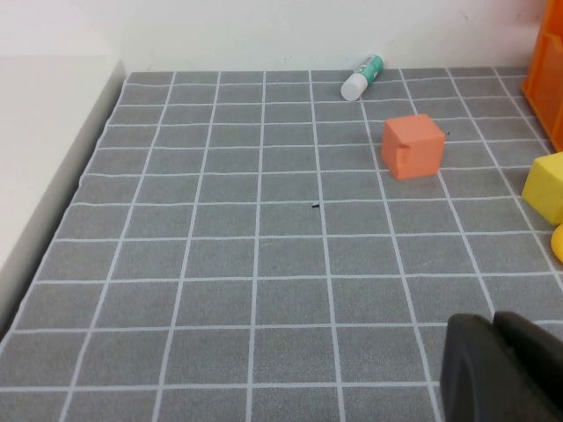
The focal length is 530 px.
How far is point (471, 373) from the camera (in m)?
0.089
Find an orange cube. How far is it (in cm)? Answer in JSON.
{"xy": [413, 140], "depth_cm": 41.5}
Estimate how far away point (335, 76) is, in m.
0.572
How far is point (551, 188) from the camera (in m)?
0.385
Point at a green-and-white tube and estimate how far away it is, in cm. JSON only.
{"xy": [364, 75], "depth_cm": 53.3}
